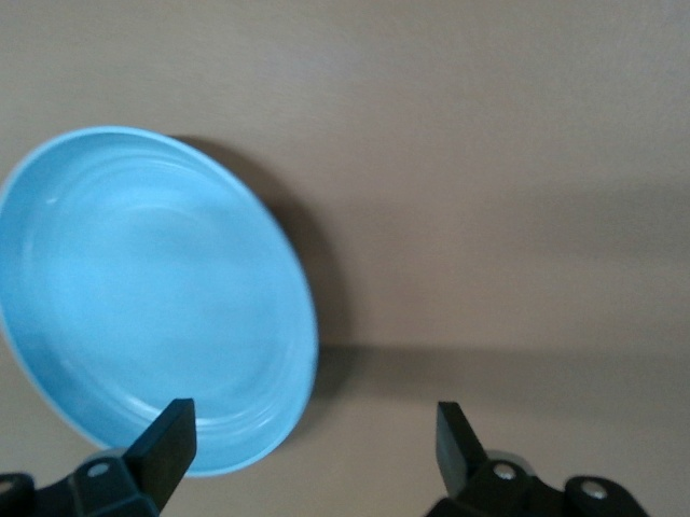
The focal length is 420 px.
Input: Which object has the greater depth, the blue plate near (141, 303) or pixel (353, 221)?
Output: Farther: the blue plate near (141, 303)
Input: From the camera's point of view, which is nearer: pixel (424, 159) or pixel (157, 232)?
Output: pixel (424, 159)
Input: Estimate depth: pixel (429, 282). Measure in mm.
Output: The depth is 206 millimetres.
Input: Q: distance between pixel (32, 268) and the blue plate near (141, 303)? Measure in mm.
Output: 72 millimetres or so.
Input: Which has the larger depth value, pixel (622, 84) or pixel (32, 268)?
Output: Pixel (32, 268).
